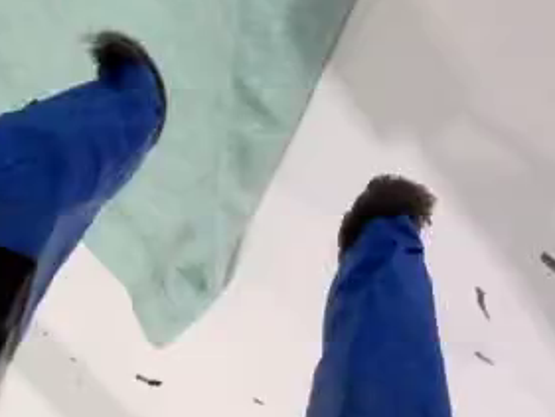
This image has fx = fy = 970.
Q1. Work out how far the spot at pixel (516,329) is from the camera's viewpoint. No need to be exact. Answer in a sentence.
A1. The scene depth at the spot at pixel (516,329) is 25 cm.

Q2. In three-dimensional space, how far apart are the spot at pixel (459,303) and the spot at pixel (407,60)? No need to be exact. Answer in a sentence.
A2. The actual distance between the spot at pixel (459,303) and the spot at pixel (407,60) is close to 7 cm.

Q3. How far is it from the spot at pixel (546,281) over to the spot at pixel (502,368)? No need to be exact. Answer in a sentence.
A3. The vector from the spot at pixel (546,281) to the spot at pixel (502,368) has a length of 3 cm.

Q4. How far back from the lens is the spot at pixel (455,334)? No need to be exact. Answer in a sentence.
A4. As far as I can tell, the spot at pixel (455,334) is 26 cm from the camera.

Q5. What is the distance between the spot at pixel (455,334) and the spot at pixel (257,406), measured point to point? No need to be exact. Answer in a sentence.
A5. Going straight from the spot at pixel (455,334) to the spot at pixel (257,406) covers 8 cm.

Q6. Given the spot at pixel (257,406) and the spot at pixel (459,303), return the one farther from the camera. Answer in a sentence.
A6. Comparing how far the spot at pixel (257,406) and the spot at pixel (459,303) are from the camera, the farther is the spot at pixel (257,406).

